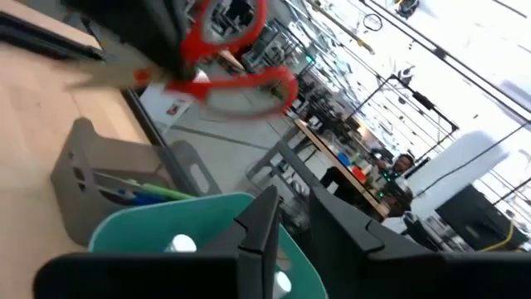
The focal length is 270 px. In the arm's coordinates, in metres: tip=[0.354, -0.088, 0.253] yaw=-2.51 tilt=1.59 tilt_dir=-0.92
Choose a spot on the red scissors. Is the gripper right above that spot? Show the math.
Red scissors: pixel (170, 71)
Spot straight below the gripper: below the picture
Gap right in the picture ≈ -0.090 m
Gap up in the picture ≈ 0.102 m
Picture right, in the arm's axes = (cos(yaw), sin(yaw)) = (cos(-2.51), sin(-2.51)) = (-0.807, -0.590)
Picture up, in the arm's axes = (-sin(yaw), cos(yaw)) = (0.590, -0.807)
Move = gap right × picture right + gap up × picture up = -0.090 × (-0.807, -0.590) + 0.102 × (0.590, -0.807) = (0.133, -0.029) m
Target = tip + move = (0.354, -0.088) + (0.133, -0.029) = (0.487, -0.117) m
Length of the move = √(0.133² + (-0.029)²) = 0.136 m
Lined up (within 0.02 m)? 0.136 ≥ 0.02, so no
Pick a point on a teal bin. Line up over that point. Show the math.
Teal bin: pixel (138, 229)
Spot straight below the gripper: below the picture
Gap right in the picture ≈ -0.041 m
Gap up in the picture ≈ 0.110 m
Picture right, in the arm's axes = (cos(yaw), sin(yaw)) = (cos(-2.51), sin(-2.51)) = (-0.807, -0.590)
Picture up, in the arm's axes = (-sin(yaw), cos(yaw)) = (0.590, -0.807)
Move = gap right × picture right + gap up × picture up = -0.041 × (-0.807, -0.590) + 0.110 × (0.590, -0.807) = (0.098, -0.065) m
Target = tip + move = (0.354, -0.088) + (0.098, -0.065) = (0.452, -0.153) m
Length of the move = √(0.098² + (-0.065)²) = 0.118 m
Lined up to begin with (within 0.02 m)? 0.118 ≥ 0.02, so no
